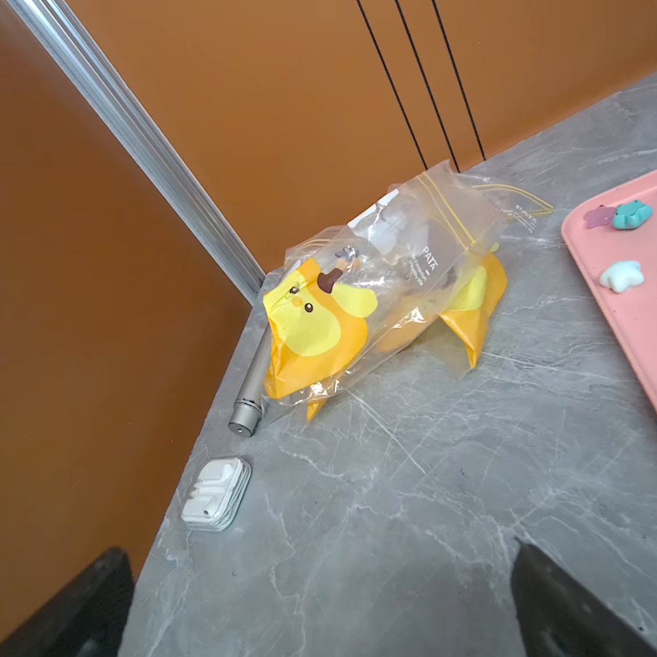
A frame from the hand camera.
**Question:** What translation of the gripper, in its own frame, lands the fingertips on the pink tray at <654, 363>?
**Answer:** 18.7 centimeters right, 2.1 centimeters down, 13.0 centimeters forward

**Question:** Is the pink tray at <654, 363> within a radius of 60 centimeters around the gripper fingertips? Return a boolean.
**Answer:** True

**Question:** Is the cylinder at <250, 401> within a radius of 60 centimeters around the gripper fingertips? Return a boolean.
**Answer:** True

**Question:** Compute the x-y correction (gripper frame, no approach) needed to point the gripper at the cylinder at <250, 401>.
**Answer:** 7.2 centimeters left, 13.4 centimeters down

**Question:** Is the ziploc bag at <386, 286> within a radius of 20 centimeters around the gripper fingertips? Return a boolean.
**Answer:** False

